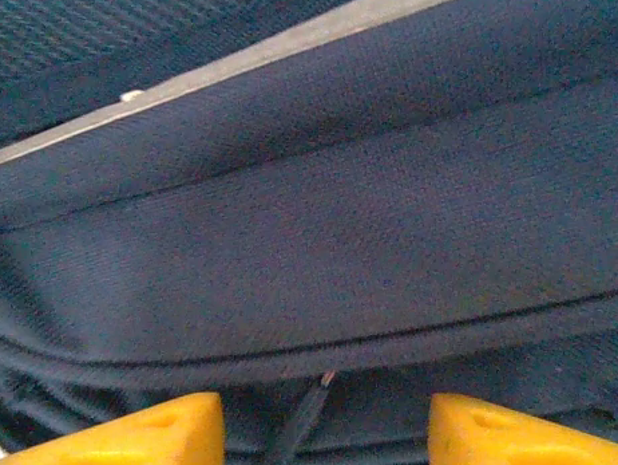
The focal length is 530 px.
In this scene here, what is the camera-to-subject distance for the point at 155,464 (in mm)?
68

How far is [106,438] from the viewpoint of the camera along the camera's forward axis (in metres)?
0.07

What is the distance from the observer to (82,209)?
0.10 metres

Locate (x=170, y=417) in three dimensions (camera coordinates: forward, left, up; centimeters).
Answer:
(8.2, 2.1, -2.8)

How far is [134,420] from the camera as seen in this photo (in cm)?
8.0

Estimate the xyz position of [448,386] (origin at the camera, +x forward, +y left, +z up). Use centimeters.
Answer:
(11.1, -2.9, -3.2)

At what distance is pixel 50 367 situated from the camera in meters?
0.11

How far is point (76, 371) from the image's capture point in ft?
0.35

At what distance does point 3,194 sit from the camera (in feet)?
0.32

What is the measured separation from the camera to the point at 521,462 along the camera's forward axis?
70 millimetres

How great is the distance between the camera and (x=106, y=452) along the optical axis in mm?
72
